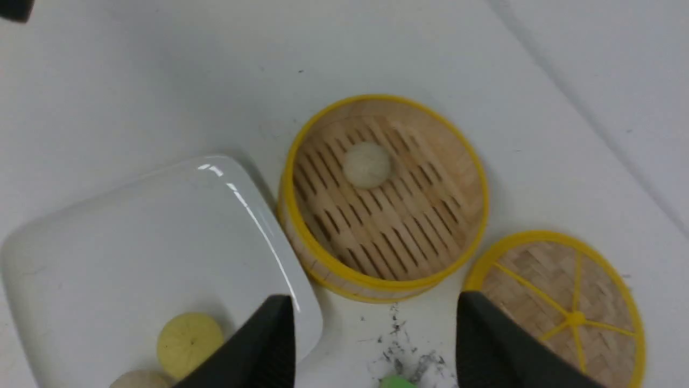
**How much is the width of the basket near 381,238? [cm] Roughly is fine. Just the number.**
23

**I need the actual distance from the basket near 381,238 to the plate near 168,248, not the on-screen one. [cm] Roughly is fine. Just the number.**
22

